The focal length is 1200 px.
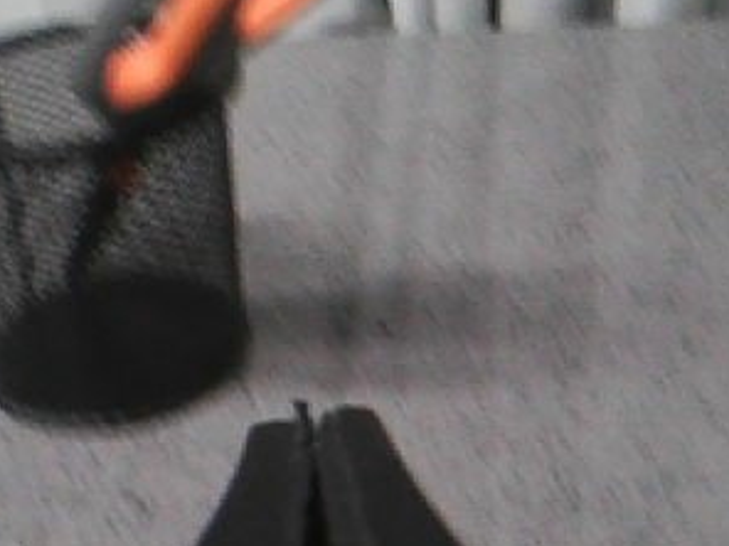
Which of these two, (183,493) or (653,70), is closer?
(183,493)

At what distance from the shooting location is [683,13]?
607 mm

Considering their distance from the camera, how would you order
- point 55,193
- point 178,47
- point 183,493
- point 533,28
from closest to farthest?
point 178,47
point 55,193
point 183,493
point 533,28

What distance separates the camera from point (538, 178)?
0.461 m

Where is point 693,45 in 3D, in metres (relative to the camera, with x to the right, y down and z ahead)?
(0.152, -0.106, 0.559)

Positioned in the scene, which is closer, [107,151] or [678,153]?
[107,151]

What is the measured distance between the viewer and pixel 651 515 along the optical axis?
0.312 meters

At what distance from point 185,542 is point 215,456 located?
3.1 cm

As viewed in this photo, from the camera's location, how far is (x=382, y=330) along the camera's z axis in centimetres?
38.1

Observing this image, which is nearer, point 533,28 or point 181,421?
point 181,421

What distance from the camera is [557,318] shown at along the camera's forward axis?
1.259ft

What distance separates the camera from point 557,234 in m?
0.424

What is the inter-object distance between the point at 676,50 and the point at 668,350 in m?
0.230

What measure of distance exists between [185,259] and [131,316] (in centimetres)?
2.1

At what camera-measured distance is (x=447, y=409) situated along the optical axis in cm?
34.8

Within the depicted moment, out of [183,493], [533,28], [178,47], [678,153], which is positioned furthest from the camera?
[533,28]

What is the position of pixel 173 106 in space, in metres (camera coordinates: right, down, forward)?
(-0.047, -0.041, 0.295)

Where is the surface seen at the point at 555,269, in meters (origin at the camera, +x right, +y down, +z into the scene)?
(0.064, -0.001, 0.407)

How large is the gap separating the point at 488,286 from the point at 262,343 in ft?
0.256

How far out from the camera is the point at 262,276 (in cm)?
41.1

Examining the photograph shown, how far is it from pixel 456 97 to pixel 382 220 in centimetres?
10.6

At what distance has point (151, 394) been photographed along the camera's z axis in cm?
34.2

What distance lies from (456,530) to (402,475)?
21.6 centimetres
